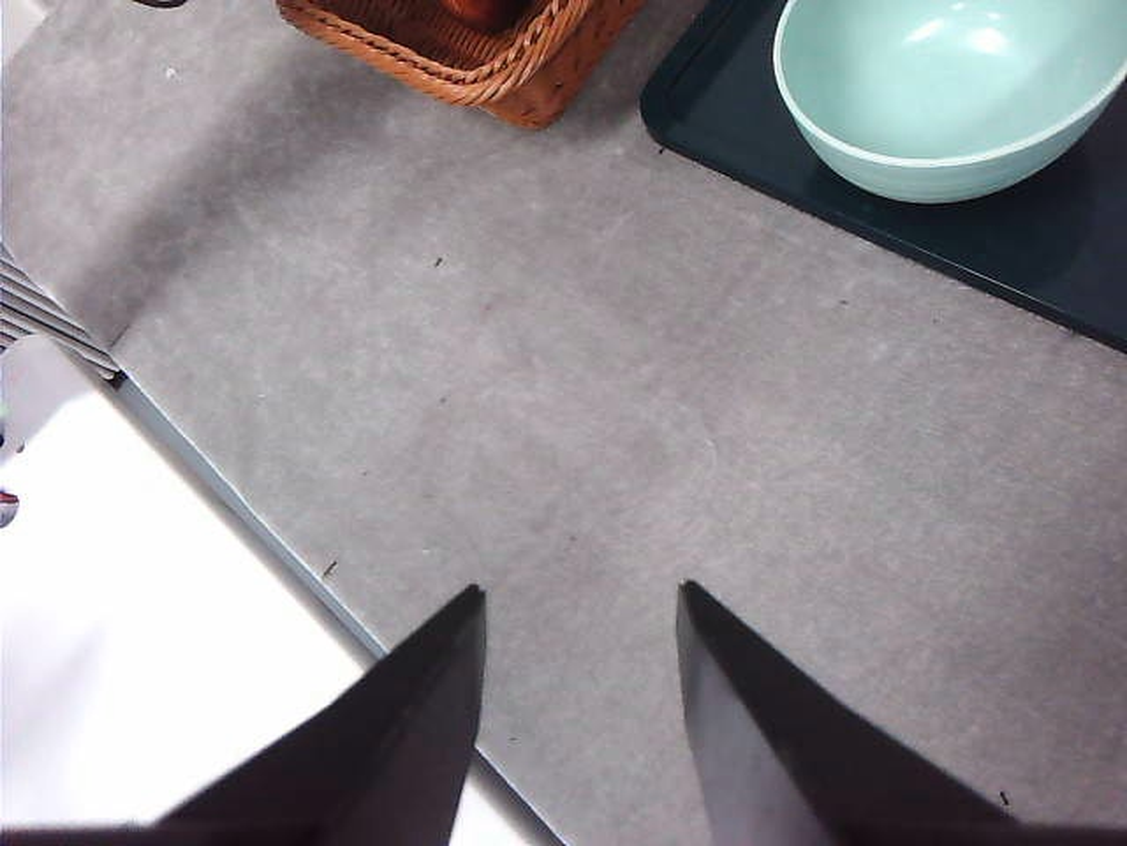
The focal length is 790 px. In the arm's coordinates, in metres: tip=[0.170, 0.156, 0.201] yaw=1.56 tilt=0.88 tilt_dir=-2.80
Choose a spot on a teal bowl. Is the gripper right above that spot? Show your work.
Teal bowl: pixel (934, 101)
Going straight down, the gripper lands at: (779, 714)
Error right in the image ≈ 0.088 m
Error up in the image ≈ 0.235 m
Image right, in the arm's axes = (cos(yaw), sin(yaw)) = (cos(1.56), sin(1.56)) = (0.011, 1.000)
Image up, in the arm's axes = (-sin(yaw), cos(yaw)) = (-1.000, 0.011)
Move = error right * image right + error up * image up = 0.088 * (0.011, 1.000) + 0.235 * (-1.000, 0.011) = (-0.234, 0.091) m
New position = tip + move = (0.170, 0.156) + (-0.234, 0.091) = (-0.064, 0.247) m
Distance to move = sqrt((-0.234)^2 + 0.091^2) = 0.251 m
Lined up (within 0.02 m)? 0.251 >= 0.02, so no
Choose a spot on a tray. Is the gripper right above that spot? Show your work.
Tray: pixel (1043, 245)
Going straight down, the gripper lands at: (779, 714)
Error right in the image ≈ 0.112 m
Error up in the image ≈ 0.159 m
Image right, in the arm's axes = (cos(yaw), sin(yaw)) = (cos(1.56), sin(1.56)) = (0.011, 1.000)
Image up, in the arm's axes = (-sin(yaw), cos(yaw)) = (-1.000, 0.011)
Move = error right * image right + error up * image up = 0.112 * (0.011, 1.000) + 0.159 * (-1.000, 0.011) = (-0.158, 0.114) m
New position = tip + move = (0.170, 0.156) + (-0.158, 0.114) = (0.012, 0.270) m
Distance to move = sqrt((-0.158)^2 + 0.114^2) = 0.195 m
Lined up (within 0.02 m)? 0.195 >= 0.02, so no
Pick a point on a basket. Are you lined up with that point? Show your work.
Basket: pixel (522, 74)
Going straight down, the gripper lands at: (779, 714)
Error right in the image ≈ -0.070 m
Error up in the image ≈ 0.251 m
Image right, in the arm's axes = (cos(yaw), sin(yaw)) = (cos(1.56), sin(1.56)) = (0.011, 1.000)
Image up, in the arm's axes = (-sin(yaw), cos(yaw)) = (-1.000, 0.011)
Move = error right * image right + error up * image up = -0.070 * (0.011, 1.000) + 0.251 * (-1.000, 0.011) = (-0.252, -0.067) m
New position = tip + move = (0.170, 0.156) + (-0.252, -0.067) = (-0.082, 0.089) m
Distance to move = sqrt((-0.252)^2 + (-0.067)^2) = 0.261 m
Lined up (within 0.02 m)? 0.261 >= 0.02, so no
